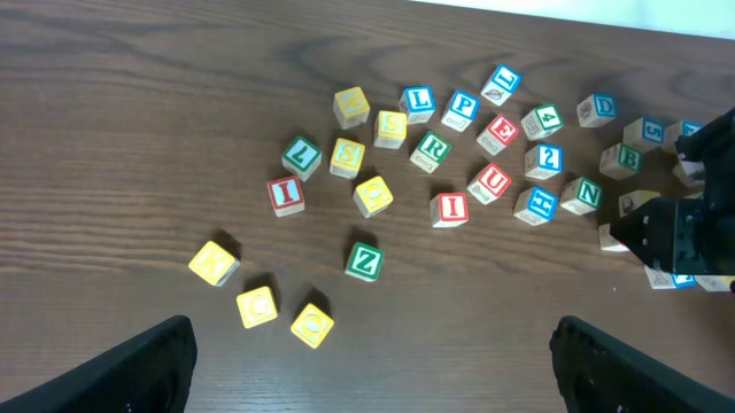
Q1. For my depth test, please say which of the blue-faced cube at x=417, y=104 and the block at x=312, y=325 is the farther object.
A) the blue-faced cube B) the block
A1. A

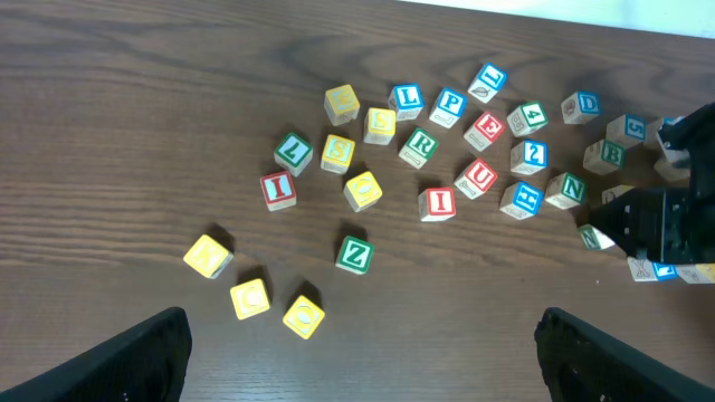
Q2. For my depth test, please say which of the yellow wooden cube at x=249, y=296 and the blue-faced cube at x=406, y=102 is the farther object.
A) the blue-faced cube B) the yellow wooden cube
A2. A

